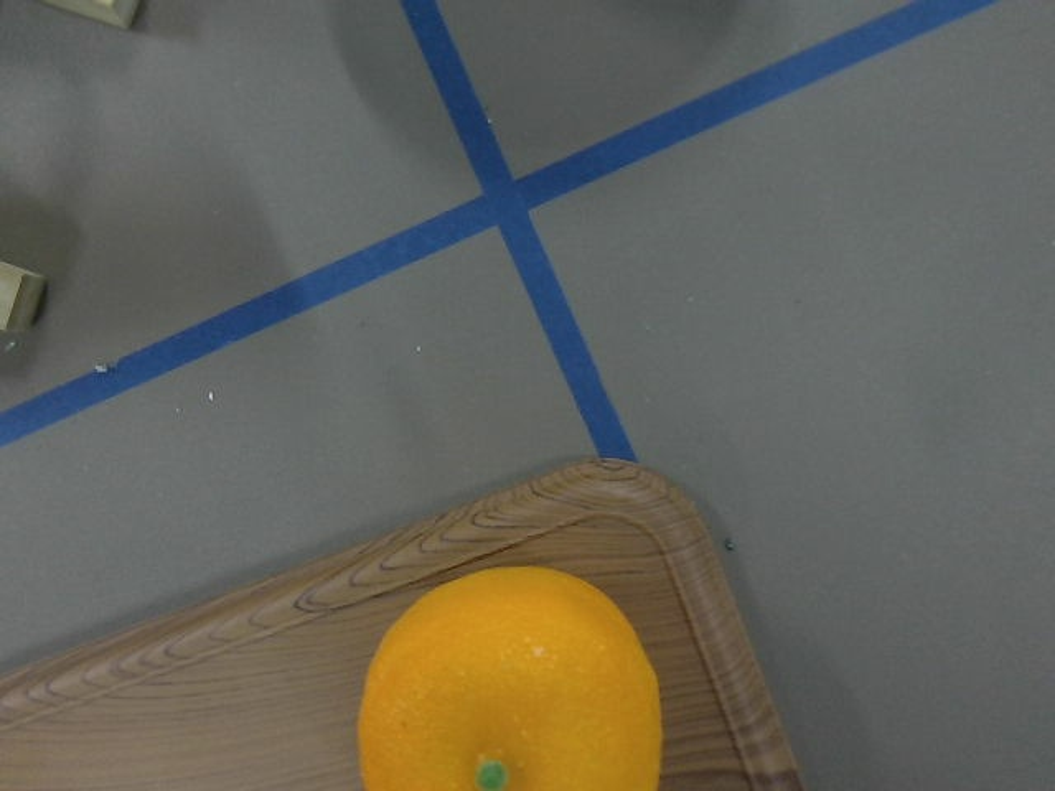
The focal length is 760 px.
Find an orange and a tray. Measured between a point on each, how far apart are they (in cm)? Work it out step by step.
Orange: at (511, 683), depth ≈ 16.7 cm
Tray: at (228, 692), depth ≈ 22.3 cm
Offset in the image plane ≈ 8.7 cm
Depth offset = 22.3 − 16.7 = 5.6 cm
Distance = √(offset in the image plane² + depth offset²) = √(8.7² + 5.6²) = 10.3 cm
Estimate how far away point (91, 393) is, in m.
0.240
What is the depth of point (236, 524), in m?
0.237
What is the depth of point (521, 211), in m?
0.232
